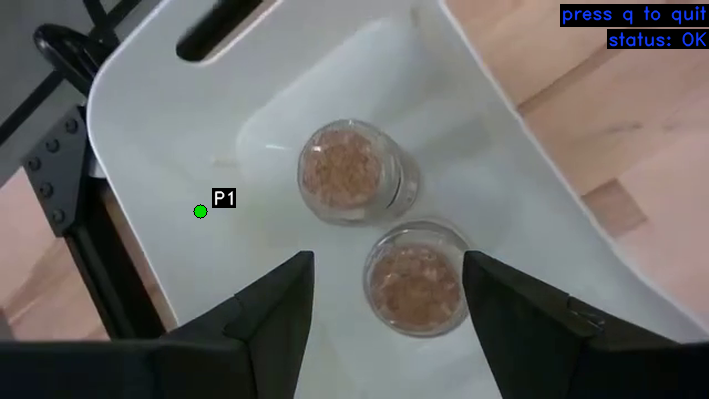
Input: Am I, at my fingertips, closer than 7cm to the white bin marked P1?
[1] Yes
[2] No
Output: 2
